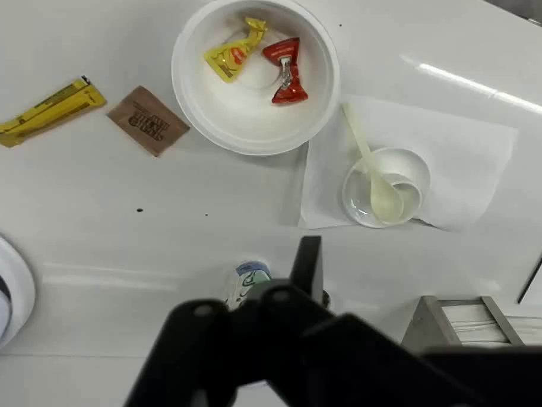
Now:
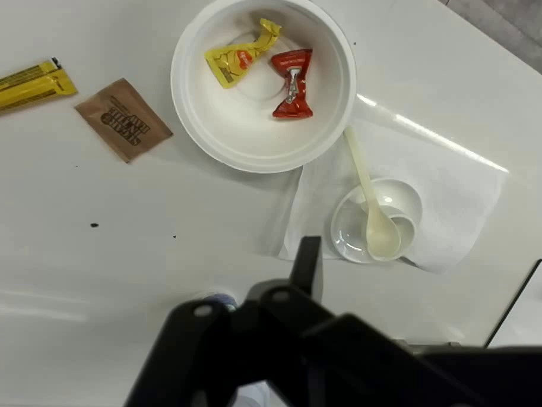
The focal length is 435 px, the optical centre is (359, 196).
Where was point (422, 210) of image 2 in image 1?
[430, 174]
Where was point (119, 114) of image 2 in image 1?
[142, 116]
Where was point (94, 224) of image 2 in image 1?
[139, 209]
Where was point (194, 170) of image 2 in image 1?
[213, 156]
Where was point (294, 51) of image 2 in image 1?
[283, 42]
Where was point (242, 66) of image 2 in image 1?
[237, 62]
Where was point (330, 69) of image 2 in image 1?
[316, 54]
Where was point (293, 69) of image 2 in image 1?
[283, 58]
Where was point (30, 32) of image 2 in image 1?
[62, 57]
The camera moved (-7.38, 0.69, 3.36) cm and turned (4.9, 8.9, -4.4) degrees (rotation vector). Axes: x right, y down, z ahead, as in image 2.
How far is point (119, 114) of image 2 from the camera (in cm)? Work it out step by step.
Match in image 1: (142, 116)
Lens distortion: small
Corrected for the turn = (142, 116) rotated by (-4.9, -8.9, 4.4) degrees = (60, 128)
Disparity in x = 60 - 119 = -59 px
Pixels from centre = 60 - 359 = -299 px
Depth = (focal length * move right - pixels from centre * move ahead) / disparity = (435 * (-7.38) - (-299) * 3.36) / (-59) = (-3210.3 - (-1004.64)) / (-59) = -2205.66 / (-59) = 37.4 cm
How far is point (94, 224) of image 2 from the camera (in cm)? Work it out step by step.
Match in image 1: (139, 209)
Lens distortion: small
Corrected for the turn = (139, 209) rotated by (-4.9, -8.9, 4.4) degrees = (43, 228)
Disparity in x = 43 - 94 = -51 px
Pixels from centre = 43 - 359 = -316 px
Depth = (focal length * move right - pixels from centre * move ahead) / disparity = (435 * (-7.38) - (-316) * 3.36) / (-51) = (-3210.3 - (-1061.76)) / (-51) = -2148.54 / (-51) = 42.1 cm
